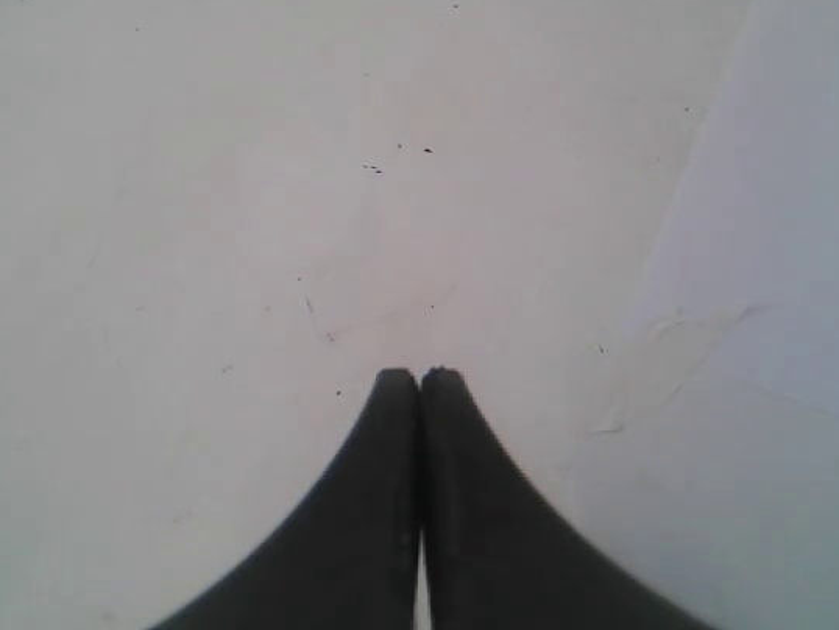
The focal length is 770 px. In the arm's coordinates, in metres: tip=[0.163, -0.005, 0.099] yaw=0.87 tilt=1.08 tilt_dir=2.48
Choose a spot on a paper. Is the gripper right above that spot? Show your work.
Paper: pixel (786, 223)
Where the gripper would land: (445, 621)
Gap right in the picture ≈ 0.126 m
Gap up in the picture ≈ 0.126 m
Picture right, in the arm's axes = (cos(yaw), sin(yaw)) = (cos(0.87), sin(0.87)) = (0.645, 0.764)
Picture up, in the arm's axes = (-sin(yaw), cos(yaw)) = (-0.764, 0.645)
Move = gap right * picture right + gap up * picture up = 0.126 * (0.645, 0.764) + 0.126 * (-0.764, 0.645) = (-0.015, 0.178) m
New position = tip + move = (0.163, -0.005) + (-0.015, 0.178) = (0.148, 0.173) m
Length of the move = sqrt((-0.015)^2 + 0.178^2) = 0.179 m
Lined up (within 0.02 m)? 0.179 >= 0.02, so no
